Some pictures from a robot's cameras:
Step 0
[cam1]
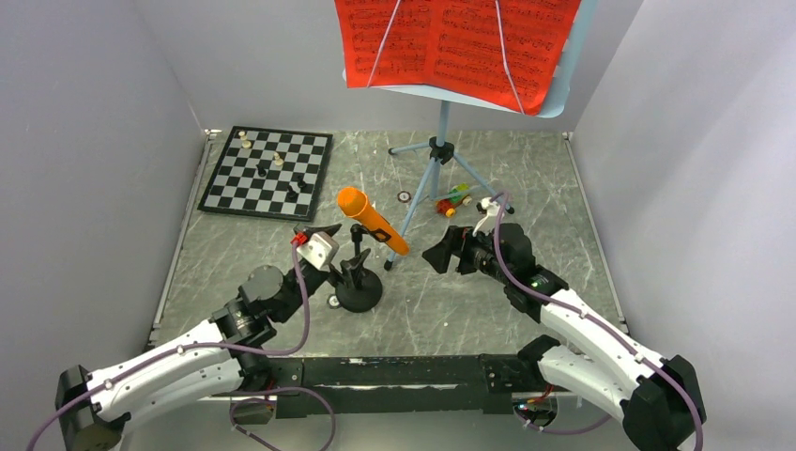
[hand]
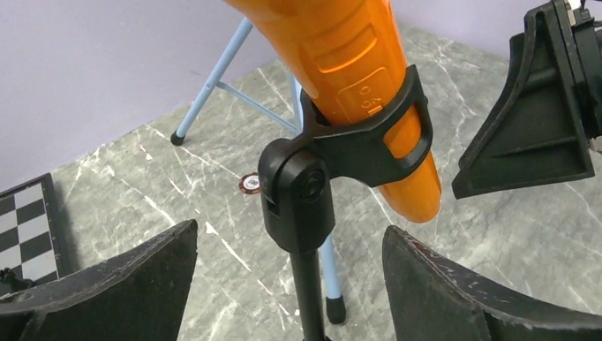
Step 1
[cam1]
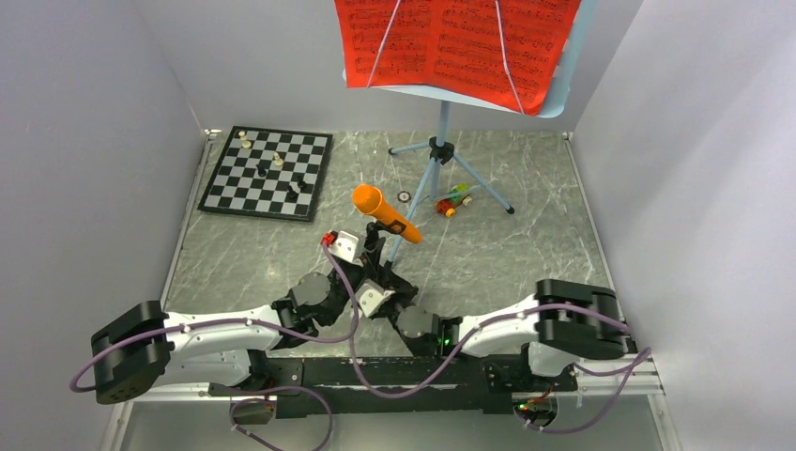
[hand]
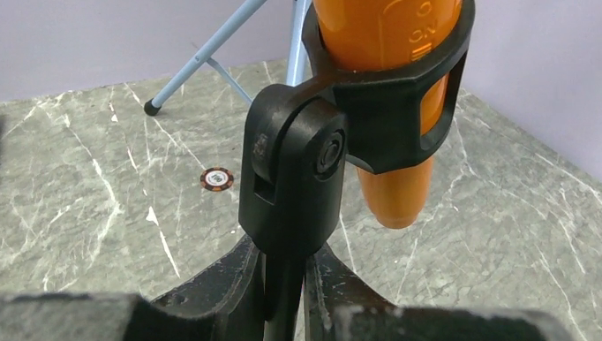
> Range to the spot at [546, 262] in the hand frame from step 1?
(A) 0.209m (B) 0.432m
B
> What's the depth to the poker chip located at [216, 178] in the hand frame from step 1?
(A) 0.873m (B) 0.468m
B
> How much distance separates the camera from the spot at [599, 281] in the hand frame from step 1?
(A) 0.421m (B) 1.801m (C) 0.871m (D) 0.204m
A
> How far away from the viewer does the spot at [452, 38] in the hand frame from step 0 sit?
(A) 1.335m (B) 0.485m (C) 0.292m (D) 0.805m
D
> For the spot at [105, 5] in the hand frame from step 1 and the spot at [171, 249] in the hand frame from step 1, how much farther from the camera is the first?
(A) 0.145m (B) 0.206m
A
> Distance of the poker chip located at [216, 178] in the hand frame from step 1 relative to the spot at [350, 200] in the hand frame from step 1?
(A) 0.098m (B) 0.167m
B
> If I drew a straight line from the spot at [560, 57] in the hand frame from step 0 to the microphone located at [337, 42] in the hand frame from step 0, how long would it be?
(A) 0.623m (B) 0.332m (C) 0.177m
C
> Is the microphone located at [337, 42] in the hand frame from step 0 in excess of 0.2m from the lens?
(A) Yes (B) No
B
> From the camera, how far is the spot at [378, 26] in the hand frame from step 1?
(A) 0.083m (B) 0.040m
A
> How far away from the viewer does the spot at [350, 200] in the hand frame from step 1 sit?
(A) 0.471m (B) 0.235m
A
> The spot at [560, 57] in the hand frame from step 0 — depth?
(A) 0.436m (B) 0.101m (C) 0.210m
C
